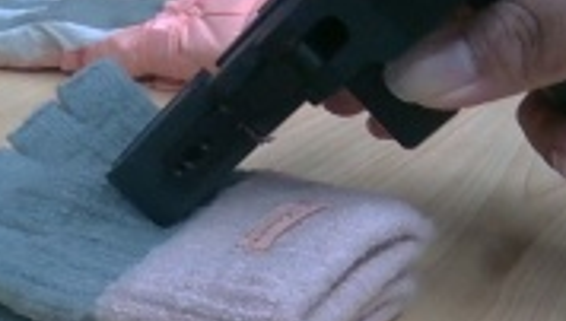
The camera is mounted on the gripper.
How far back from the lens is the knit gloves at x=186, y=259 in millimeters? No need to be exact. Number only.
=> 170
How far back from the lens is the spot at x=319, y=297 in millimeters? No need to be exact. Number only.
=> 162
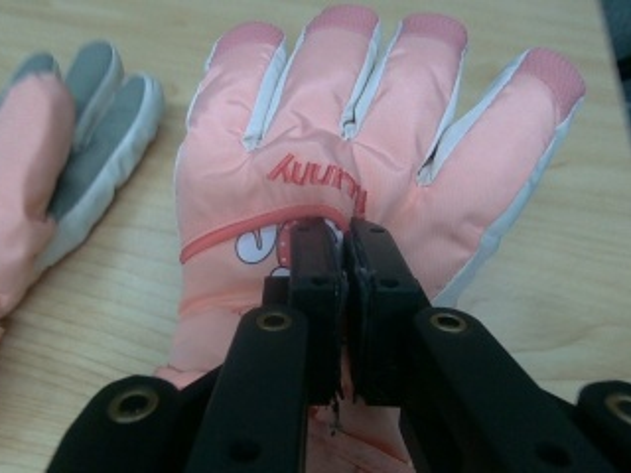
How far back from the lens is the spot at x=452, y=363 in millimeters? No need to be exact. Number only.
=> 61
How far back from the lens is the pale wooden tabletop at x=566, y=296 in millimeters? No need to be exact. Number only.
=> 210
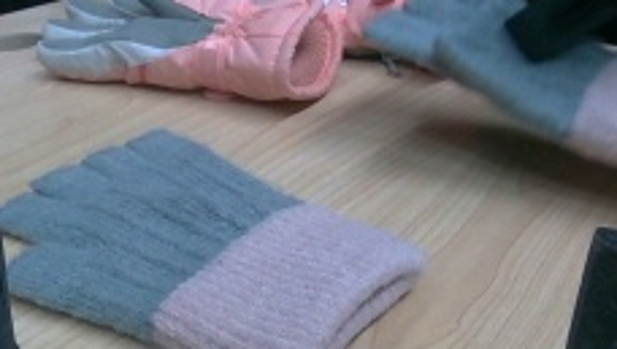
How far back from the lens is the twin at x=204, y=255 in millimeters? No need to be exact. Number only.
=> 193
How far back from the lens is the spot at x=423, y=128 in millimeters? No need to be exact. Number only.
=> 324
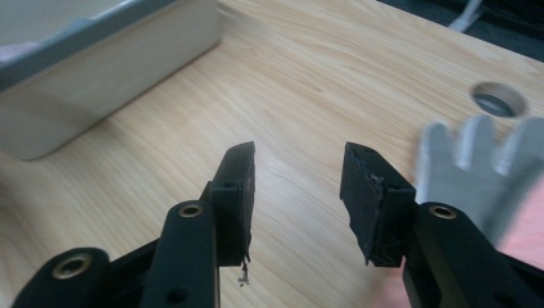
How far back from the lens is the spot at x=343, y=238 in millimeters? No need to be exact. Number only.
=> 204
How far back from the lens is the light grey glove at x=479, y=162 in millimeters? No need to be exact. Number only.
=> 202
